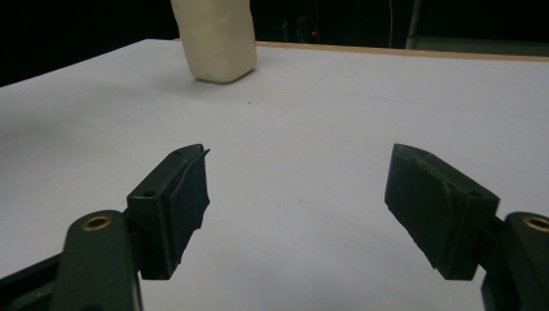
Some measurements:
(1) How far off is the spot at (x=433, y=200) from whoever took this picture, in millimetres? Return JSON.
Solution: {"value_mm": 80}
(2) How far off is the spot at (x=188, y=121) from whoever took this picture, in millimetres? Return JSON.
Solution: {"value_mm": 306}
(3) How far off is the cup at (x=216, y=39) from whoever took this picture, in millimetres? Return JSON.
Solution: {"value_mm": 344}
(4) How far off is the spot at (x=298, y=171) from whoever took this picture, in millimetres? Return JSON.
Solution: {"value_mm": 220}
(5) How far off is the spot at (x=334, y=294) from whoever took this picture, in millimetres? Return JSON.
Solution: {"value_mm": 141}
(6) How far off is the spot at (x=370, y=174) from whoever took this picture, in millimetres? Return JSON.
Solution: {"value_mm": 209}
